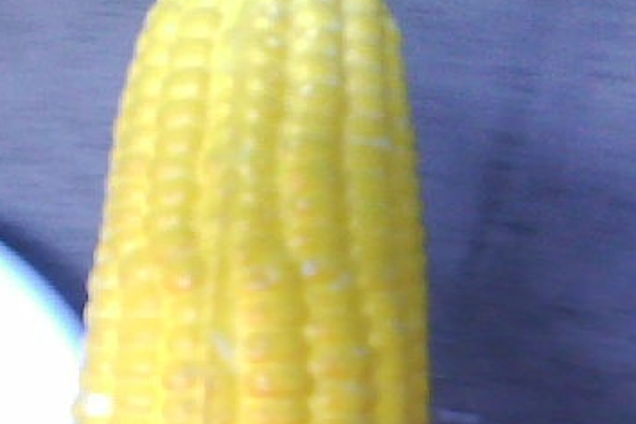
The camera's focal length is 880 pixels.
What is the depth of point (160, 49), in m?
0.12
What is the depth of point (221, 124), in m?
0.11
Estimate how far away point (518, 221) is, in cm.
22.1
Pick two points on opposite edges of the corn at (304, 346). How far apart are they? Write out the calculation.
True size ≈ 4.2 cm
Opposite edges: (87, 346), (424, 346)
Apparent size = 424 - 87 = 337 px
